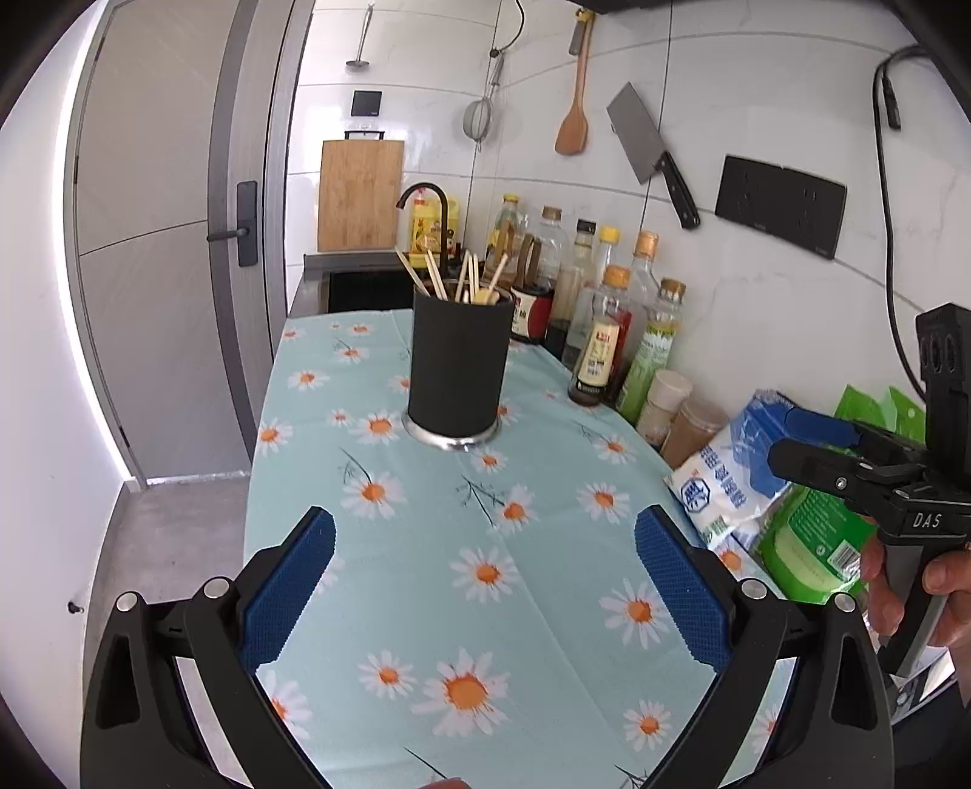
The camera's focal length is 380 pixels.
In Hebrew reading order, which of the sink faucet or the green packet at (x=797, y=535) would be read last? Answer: the sink faucet
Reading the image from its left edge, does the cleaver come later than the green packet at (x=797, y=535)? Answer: no
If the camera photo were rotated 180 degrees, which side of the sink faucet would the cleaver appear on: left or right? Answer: left
